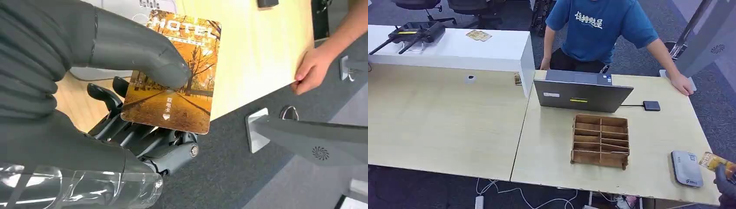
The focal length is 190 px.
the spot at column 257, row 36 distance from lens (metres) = 0.36
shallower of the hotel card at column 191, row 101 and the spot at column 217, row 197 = hotel card at column 191, row 101
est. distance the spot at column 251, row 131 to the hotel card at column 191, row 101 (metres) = 1.58
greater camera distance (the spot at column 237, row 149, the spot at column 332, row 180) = spot at column 332, row 180
